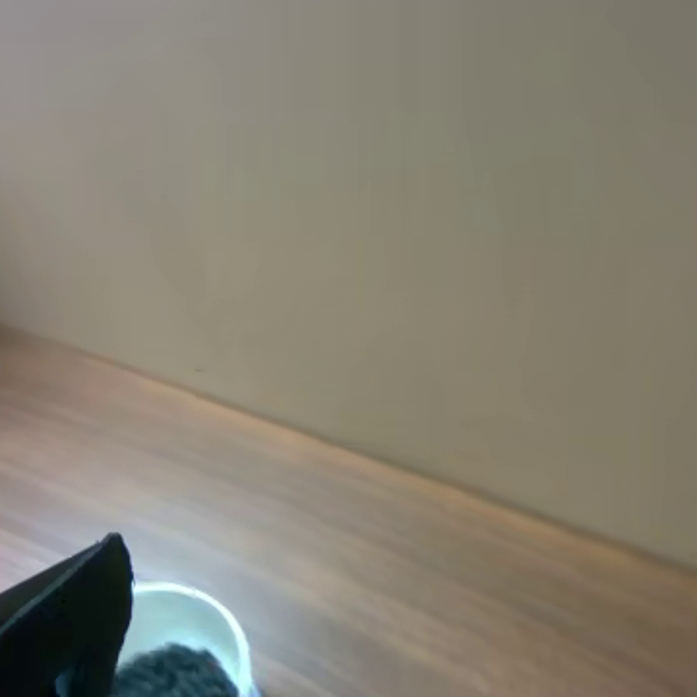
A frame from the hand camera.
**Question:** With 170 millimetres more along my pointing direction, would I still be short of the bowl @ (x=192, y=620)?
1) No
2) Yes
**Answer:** 2

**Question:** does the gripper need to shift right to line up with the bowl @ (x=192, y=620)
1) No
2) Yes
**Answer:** 1

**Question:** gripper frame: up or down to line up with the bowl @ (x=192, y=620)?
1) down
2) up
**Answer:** 1

